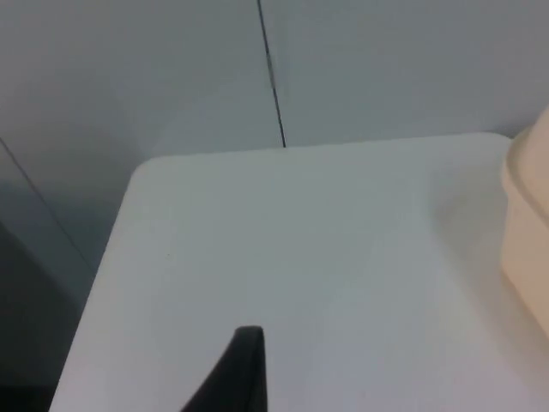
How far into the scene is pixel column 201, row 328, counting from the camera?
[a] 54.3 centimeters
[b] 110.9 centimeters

a

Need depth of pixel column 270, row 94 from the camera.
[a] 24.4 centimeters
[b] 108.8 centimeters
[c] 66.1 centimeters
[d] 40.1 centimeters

c

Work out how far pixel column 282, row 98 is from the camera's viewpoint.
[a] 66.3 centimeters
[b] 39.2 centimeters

a

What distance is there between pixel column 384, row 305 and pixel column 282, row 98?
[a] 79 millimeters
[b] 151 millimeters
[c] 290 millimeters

c

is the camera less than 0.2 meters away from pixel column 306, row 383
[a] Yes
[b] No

b

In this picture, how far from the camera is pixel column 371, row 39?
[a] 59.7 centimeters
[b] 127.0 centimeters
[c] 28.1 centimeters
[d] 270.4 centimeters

a

